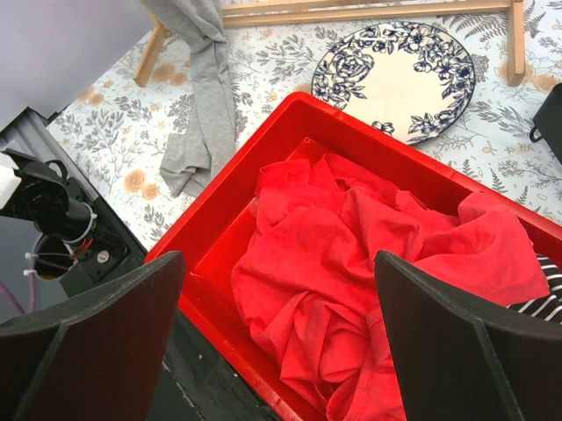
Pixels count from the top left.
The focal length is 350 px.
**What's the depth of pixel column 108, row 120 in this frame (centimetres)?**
About 61.9 cm

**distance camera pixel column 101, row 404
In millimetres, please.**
About 82 mm

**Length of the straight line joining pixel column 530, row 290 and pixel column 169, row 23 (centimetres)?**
About 52.7 cm

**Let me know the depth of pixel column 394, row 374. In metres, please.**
About 0.286 m

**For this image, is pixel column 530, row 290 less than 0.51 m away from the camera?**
Yep

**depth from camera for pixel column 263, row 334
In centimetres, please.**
About 36.5 cm

